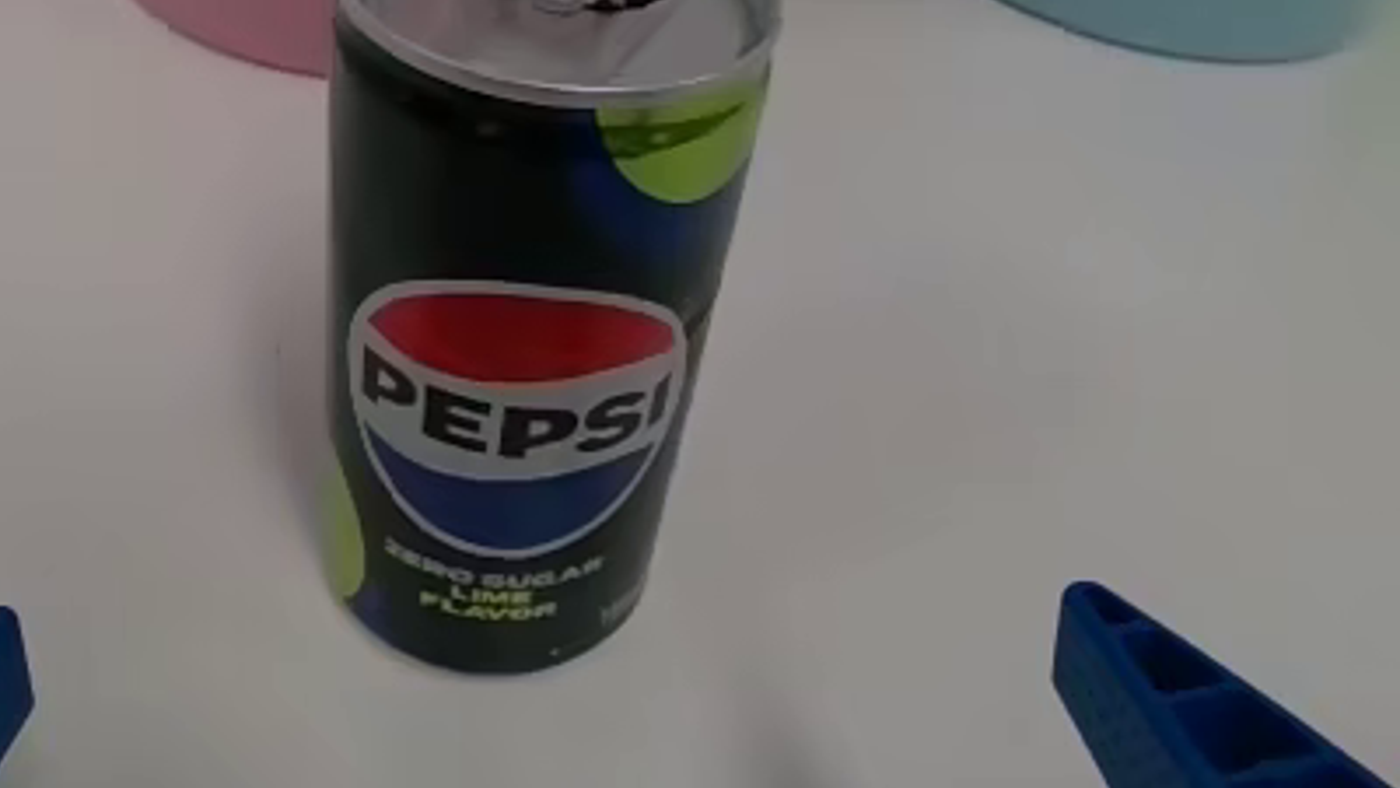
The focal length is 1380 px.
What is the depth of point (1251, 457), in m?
0.25
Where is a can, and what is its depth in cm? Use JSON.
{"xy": [551, 278], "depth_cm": 15.3}
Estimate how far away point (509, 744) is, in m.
0.19
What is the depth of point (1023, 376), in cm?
26.6
